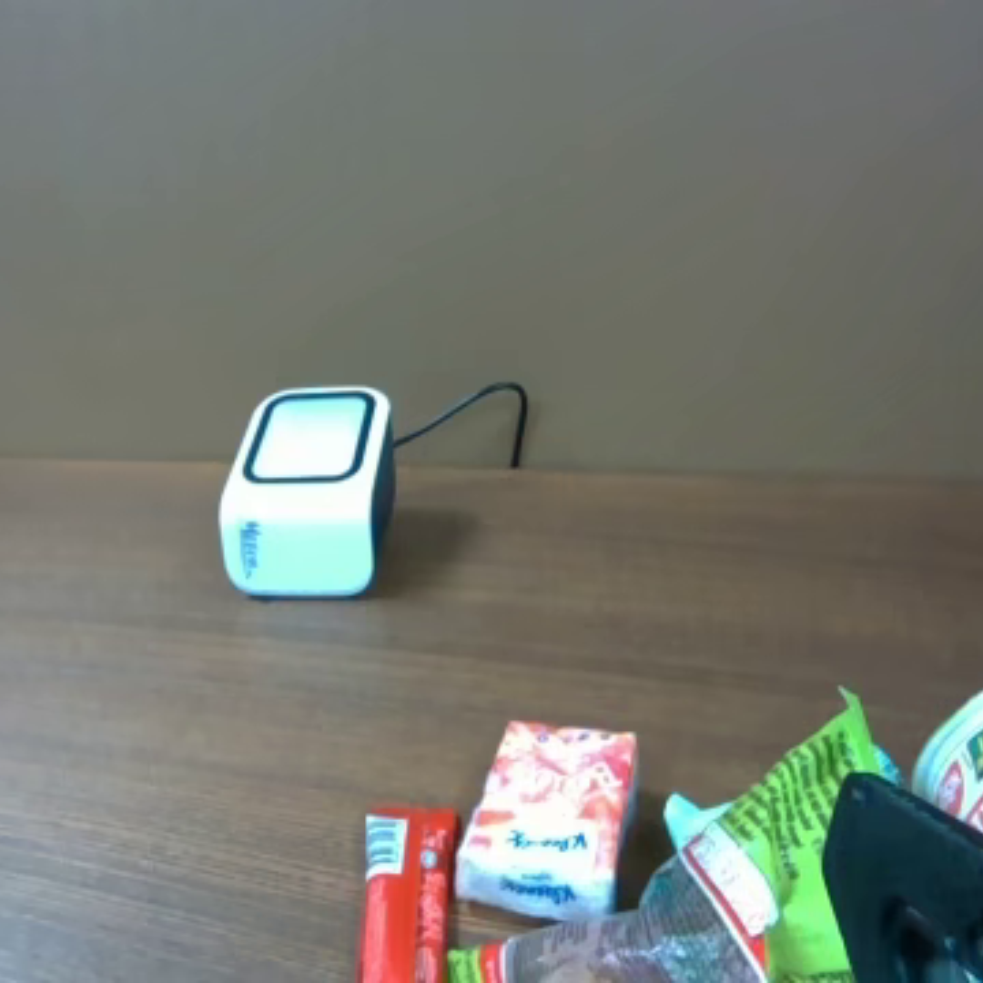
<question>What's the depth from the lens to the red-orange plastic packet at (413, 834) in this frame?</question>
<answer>32.7 centimeters, roughly.</answer>
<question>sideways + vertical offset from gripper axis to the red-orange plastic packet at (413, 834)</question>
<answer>I'd say 0.4 centimeters right and 18.0 centimeters down.</answer>
